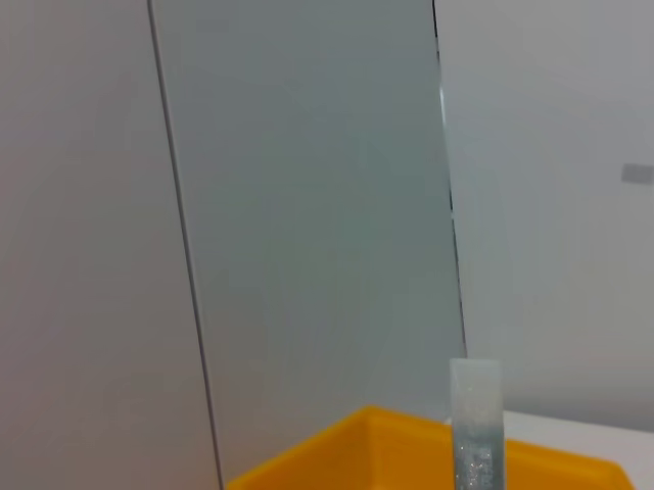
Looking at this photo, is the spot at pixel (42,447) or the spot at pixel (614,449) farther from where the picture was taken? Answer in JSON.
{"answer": "spot at pixel (614,449)"}
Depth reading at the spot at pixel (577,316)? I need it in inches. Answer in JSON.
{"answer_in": 28.1}
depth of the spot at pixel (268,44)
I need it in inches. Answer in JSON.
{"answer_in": 19.7}
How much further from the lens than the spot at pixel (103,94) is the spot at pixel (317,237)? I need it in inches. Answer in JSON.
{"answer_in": 6.4}
